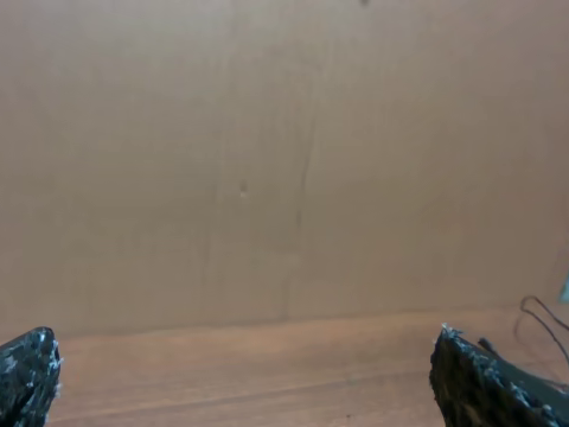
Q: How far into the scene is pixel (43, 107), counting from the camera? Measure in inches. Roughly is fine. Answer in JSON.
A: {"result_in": 18}
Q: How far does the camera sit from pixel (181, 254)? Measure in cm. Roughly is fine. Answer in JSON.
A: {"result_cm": 59}
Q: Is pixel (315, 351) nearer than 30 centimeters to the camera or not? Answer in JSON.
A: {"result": false}
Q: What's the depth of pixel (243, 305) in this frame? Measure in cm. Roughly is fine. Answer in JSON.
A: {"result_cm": 65}
